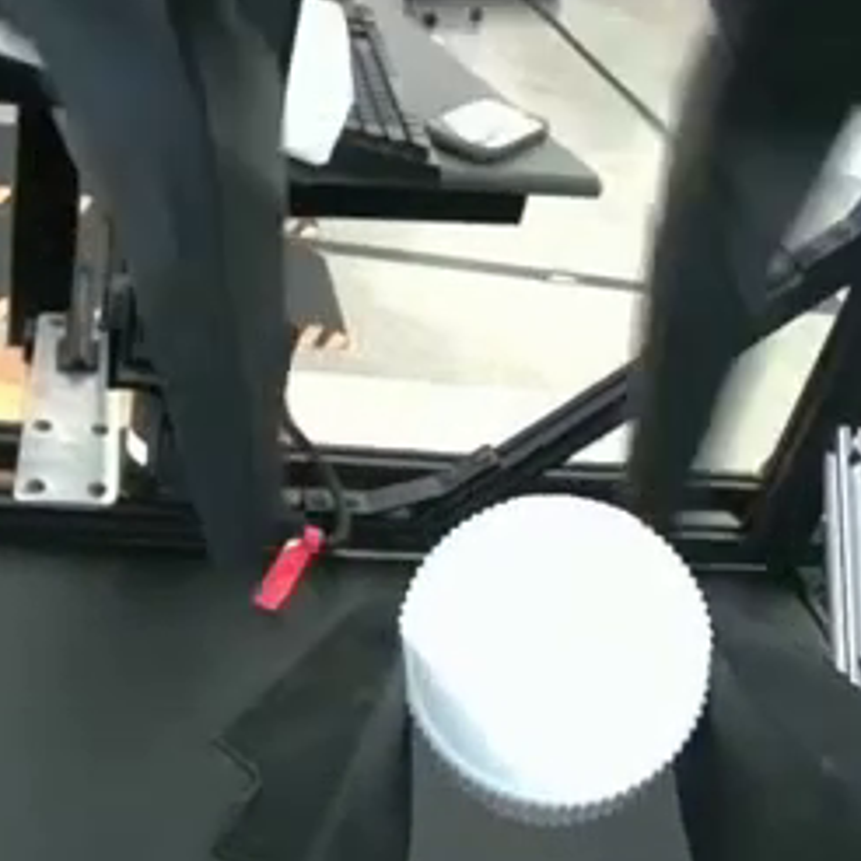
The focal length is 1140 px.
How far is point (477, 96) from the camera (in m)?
1.125
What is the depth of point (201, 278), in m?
0.128
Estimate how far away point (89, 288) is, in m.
0.722
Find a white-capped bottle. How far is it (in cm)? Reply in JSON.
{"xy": [554, 652], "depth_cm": 9.4}
